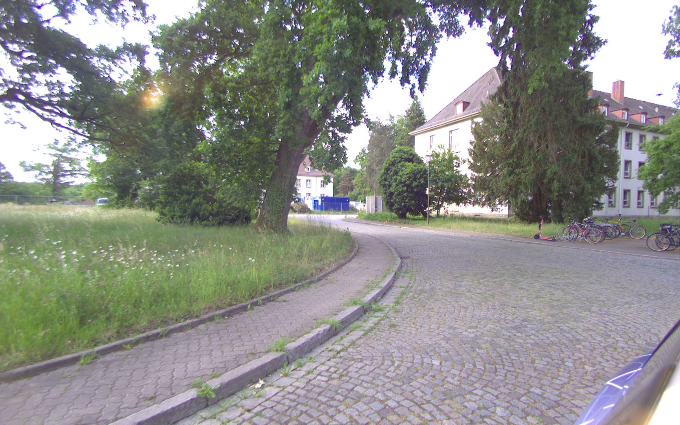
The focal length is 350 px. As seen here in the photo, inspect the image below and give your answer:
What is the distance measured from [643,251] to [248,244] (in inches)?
562

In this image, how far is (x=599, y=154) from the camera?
70.1 feet

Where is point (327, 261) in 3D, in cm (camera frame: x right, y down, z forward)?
(-19, 123, 838)

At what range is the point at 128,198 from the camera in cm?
3609

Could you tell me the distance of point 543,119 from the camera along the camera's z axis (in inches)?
859

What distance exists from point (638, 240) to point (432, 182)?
48.1ft

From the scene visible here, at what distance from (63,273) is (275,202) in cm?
898

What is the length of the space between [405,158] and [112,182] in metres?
30.9

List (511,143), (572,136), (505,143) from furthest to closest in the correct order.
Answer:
(505,143) → (511,143) → (572,136)

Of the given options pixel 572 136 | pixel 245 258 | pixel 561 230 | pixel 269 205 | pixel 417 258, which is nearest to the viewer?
pixel 245 258

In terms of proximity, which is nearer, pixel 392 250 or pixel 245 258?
pixel 245 258

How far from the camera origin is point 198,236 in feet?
38.2

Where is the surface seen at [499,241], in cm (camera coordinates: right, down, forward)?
(749, 143, 1603)

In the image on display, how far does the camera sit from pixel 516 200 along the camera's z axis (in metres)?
23.3

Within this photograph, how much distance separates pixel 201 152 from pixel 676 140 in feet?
123

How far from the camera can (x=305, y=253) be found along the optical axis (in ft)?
29.1

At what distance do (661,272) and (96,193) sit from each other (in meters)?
46.2

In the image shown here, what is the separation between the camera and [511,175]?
2295 centimetres

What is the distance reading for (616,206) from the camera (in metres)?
42.3

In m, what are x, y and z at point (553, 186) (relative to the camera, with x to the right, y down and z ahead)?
(13.56, -1.33, 21.91)

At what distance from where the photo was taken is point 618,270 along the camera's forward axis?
8.35 m

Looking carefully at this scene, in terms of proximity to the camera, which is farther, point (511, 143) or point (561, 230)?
point (511, 143)
